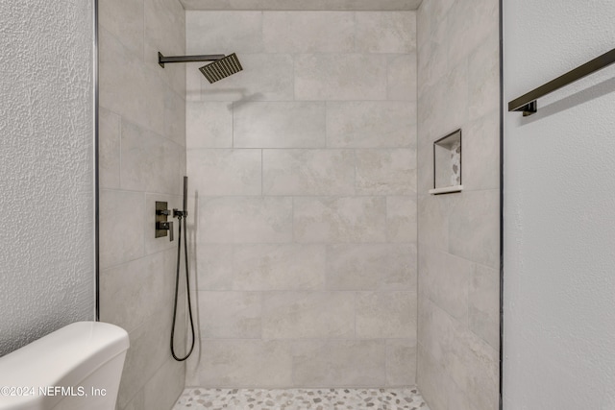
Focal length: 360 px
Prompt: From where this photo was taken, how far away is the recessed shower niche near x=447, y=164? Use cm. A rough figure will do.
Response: ~202 cm

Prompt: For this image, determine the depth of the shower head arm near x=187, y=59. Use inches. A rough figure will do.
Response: ~77 in

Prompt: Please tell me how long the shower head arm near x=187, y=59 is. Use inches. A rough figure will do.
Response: ~14 in

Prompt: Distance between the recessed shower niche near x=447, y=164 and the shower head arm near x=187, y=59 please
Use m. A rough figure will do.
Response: ~1.54 m

